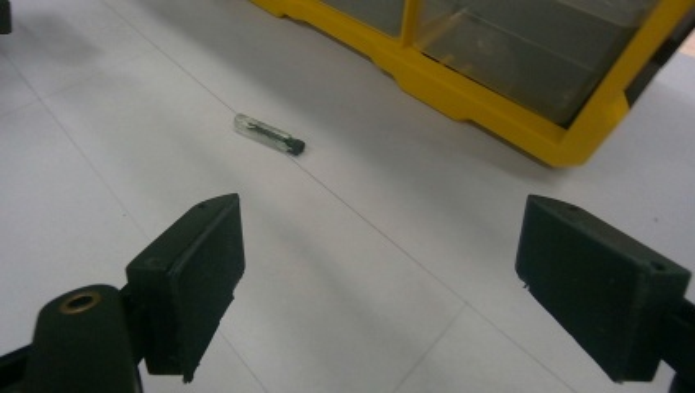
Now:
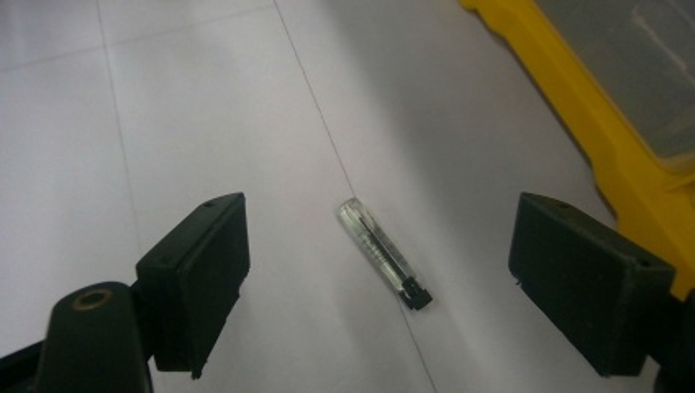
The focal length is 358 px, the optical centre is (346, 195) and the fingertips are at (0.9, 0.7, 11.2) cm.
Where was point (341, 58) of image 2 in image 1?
[211, 60]
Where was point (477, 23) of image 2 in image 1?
[289, 23]
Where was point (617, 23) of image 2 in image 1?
out of view
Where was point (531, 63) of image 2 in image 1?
[322, 25]
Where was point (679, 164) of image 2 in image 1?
[401, 34]
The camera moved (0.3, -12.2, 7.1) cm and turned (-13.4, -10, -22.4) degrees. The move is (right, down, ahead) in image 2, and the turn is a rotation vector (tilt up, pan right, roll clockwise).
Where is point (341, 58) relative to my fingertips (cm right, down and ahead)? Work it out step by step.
In image 1: (211, 60)
Lens distortion: small
Corrected for the turn = (211, 60) rotated by (13.4, 10, 22.4) degrees = (347, -73)
Shift in y = -73 - 58 = -131 px
Pixels from centre = -73 - 195 = -268 px
Depth = (focal length * move down - pixels from centre * move ahead) / shift = (358 * (-12.2) - (-268) * 7.1) / (-131) = (-4367.6 - (-1902.8)) / (-131) = -2464.8 / (-131) = 18.8 cm
Right of the camera = (x - centre x) * depth / focal length = (341 - 346) * 18.8 / 358 = -0.3 cm
Down from the camera = (y - centre y) * depth / focal length = (58 - 195) * 18.8 / 358 = -7.2 cm
Offset = (right, down, depth) - fingertips = (-0.3, -7.2, 18.8) - (0.9, 0.7, 11.2) = (-1.2, -7.9, 7.6) cm
Between the fingers? no
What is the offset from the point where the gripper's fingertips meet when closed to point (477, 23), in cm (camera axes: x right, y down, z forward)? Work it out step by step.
In image 1: (289, 23)
Lens distortion: small
Corrected for the turn = (289, 23) rotated by (13.4, 10, 22.4) degrees = (446, -93)
Shift in y = -93 - 23 = -116 px
Pixels from centre = -93 - 195 = -288 px
Depth = (focal length * move down - pixels from centre * move ahead) / shift = (358 * (-12.2) - (-288) * 7.1) / (-116) = (-4367.6 - (-2044.8)) / (-116) = -2322.8 / (-116) = 20.0 cm
Right of the camera = (x - centre x) * depth / focal length = (477 - 346) * 20.0 / 358 = 7.3 cm
Down from the camera = (y - centre y) * depth / focal length = (23 - 195) * 20.0 / 358 = -9.6 cm
Offset = (right, down, depth) - fingertips = (7.3, -9.6, 20.0) - (0.9, 0.7, 11.2) = (6.4, -10.3, 8.8) cm
Between the fingers? no
